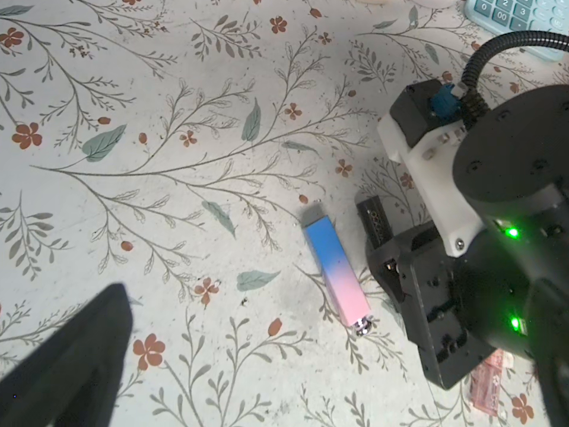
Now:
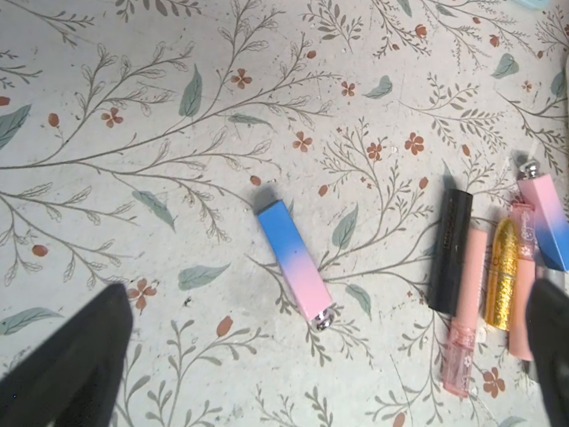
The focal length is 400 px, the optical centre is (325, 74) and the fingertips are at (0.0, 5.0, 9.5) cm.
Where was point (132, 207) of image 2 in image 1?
[201, 215]
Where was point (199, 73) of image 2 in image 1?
[259, 105]
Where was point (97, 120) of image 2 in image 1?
[176, 140]
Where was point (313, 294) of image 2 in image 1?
[354, 305]
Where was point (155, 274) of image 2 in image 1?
[217, 275]
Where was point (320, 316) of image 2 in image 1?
[358, 323]
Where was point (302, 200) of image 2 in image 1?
[343, 219]
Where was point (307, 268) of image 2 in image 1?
[349, 280]
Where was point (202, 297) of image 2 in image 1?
[256, 299]
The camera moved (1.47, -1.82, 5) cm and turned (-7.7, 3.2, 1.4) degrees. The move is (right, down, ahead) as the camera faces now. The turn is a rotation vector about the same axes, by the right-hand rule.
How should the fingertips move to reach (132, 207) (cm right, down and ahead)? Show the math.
In image 1: (201, 215)
Lens distortion: small
Without the rotation = (201, 215) rotated by (7.7, -3.2, -1.4) degrees = (184, 162)
Shift in x = 184 − 132 = 52 px
Pixels from centre = 184 − 325 = -141 px
Depth = (focal length × move right − pixels from centre × move ahead) / shift = (400 × 1.47 − (-141) × 5) / 52 = (588 − (-705)) / 52 = 1293 / 52 = 24.9 cm
Right of the camera ≈ -12.0 cm
Down from the camera ≈ 7.7 cm
From the fingertips = (right, down, depth) − fingertips = (-12.0, 7.7, 24.9) − (0.0, 5.0, 9.5) = (-12.0, 2.7, 15.4) cm
Is that point where the fingertips would close? no
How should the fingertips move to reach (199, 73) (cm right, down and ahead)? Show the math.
In image 1: (259, 105)
Lens distortion: small
Without the rotation = (259, 105) rotated by (7.7, -3.2, -1.4) degrees = (236, 53)
Shift in x = 236 − 199 = 37 px
Pixels from centre = 236 − 325 = -89 px
Depth = (focal length × move right − pixels from centre × move ahead) / shift = (400 × 1.47 − (-89) × 5) / 37 = (588 − (-445)) / 37 = 1033 / 37 = 27.9 cm
Right of the camera = (x − centre x) × depth / focal length = (199 − 325) × 27.9 / 400 = -8.8 cm
Down from the camera = (y − centre y) × depth / focal length = (73 − 74) × 27.9 / 400 = -0.1 cm
From the fingertips = (right, down, depth) − fingertips = (-8.8, -0.1, 27.9) − (0.0, 5.0, 9.5) = (-8.8, -5.1, 18.4) cm
Is that point where the fingertips would close? no
